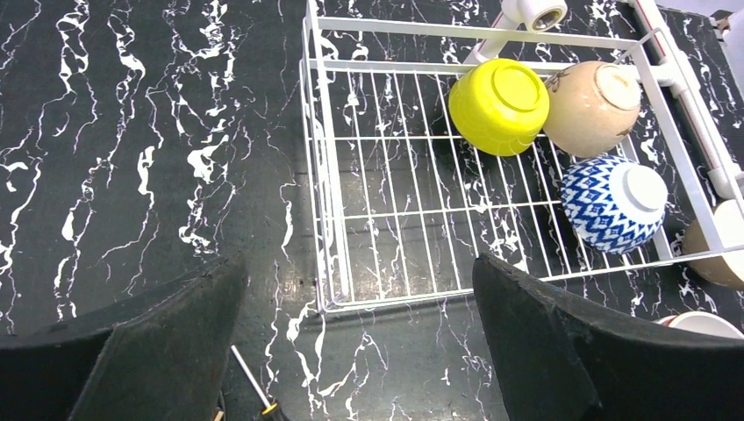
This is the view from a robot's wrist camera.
Input: How much space is there between your fingertips and the tan ceramic bowl located at <592, 91>? I need it in cm. Tell me briefly.
Output: About 38.8 cm.
Input: How far should you strafe to line up with the dish rack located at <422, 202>? I need it in cm. Tell me briefly.
Output: Best guess: 6.8 cm to the right.
Input: the depth at the dish rack? I need it in cm. Tell me briefly.
Output: Roughly 43.6 cm.
Input: Is the gripper going to be short of the glossy yellow-green round bowl located at <499, 103> even after moving 52 cm in the direction it points? (Y/N)
Output: N.
Input: lateral offset of the blue-and-white patterned bowl located at <613, 189> from the end effector's fingertips. I need it in cm. Tell me briefly.
Output: Around 25.9 cm to the right.
Input: How far left or right of the fingertips is the glossy yellow-green round bowl located at <499, 103>? I need it in cm. Tell me briefly.
Output: About 14.0 cm to the right, I think.
